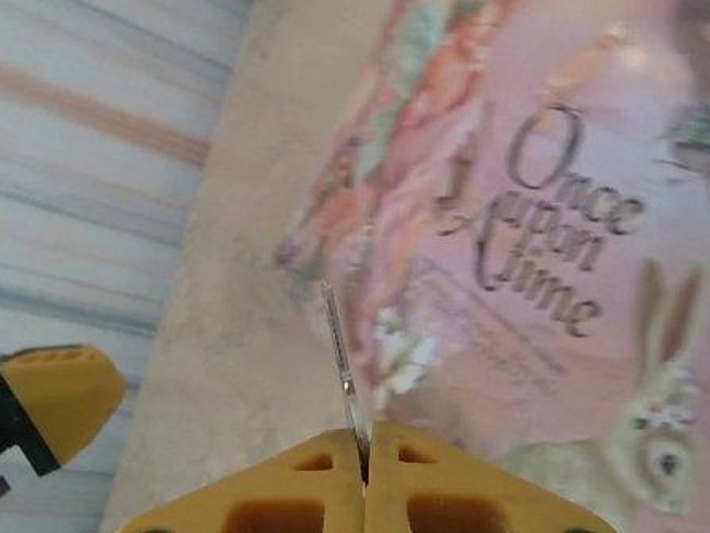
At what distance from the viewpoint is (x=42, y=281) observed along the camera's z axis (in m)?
0.71

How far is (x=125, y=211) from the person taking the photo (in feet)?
2.47

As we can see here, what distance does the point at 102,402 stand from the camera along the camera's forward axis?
0.30 metres

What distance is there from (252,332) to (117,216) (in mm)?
326

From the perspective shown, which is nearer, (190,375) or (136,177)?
(190,375)

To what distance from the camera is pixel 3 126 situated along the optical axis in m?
0.68

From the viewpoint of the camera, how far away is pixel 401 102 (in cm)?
26.1

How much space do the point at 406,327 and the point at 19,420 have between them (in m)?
0.21

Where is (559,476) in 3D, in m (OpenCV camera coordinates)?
(0.051, 0.052, 0.157)

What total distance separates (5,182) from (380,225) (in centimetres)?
58.6

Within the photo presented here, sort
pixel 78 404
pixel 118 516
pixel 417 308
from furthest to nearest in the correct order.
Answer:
pixel 118 516 → pixel 78 404 → pixel 417 308

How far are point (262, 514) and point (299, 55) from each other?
567 mm

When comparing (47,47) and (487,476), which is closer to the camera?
(487,476)

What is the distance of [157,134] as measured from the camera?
0.77 metres

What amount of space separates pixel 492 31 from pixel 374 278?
0.336ft

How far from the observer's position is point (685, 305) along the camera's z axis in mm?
141

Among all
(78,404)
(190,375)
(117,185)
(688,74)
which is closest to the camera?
(688,74)

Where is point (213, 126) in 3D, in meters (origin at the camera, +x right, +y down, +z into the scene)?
(-0.182, -0.180, 0.802)

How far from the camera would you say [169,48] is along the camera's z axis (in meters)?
0.77

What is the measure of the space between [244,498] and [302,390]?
36.2cm

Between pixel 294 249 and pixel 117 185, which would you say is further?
pixel 117 185

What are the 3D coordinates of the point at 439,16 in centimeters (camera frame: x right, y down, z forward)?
(3.5, -10.3, 25.4)

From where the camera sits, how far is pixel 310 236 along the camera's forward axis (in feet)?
0.97
